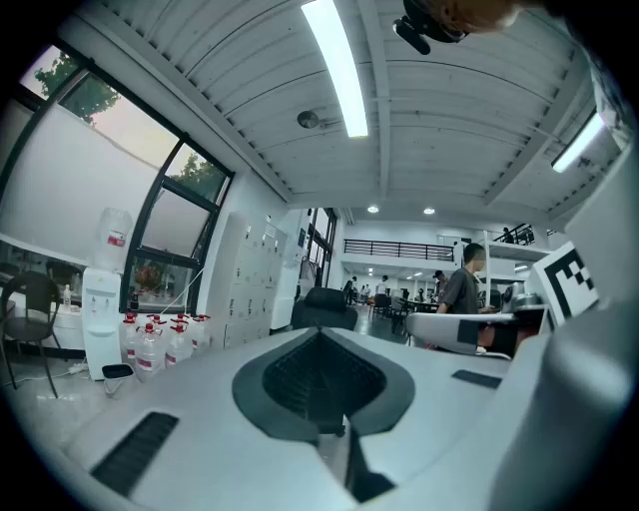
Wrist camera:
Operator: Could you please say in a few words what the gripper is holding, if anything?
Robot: Nothing, it appears empty
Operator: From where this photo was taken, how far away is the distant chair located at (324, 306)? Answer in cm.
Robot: Maybe 118 cm.
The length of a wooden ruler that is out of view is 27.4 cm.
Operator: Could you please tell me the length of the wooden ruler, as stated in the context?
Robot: The wooden ruler is 27.4 cm long.
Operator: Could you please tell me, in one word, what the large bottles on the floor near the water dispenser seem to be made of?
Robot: Plastic
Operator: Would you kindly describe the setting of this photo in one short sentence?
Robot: It is a large indoor room with a white ceiling, long ceiling lights and tall windows.
